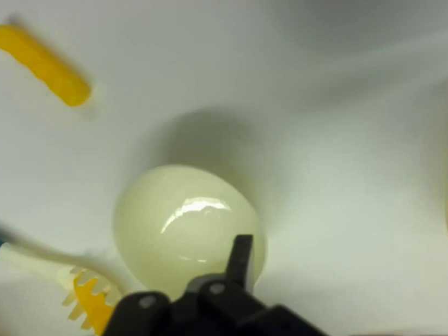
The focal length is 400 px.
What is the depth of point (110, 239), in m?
0.256
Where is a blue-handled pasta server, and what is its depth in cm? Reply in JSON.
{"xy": [35, 264], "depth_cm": 26.3}
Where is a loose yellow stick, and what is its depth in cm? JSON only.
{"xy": [42, 65], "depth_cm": 20.7}
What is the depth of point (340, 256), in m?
0.235
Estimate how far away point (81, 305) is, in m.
0.263
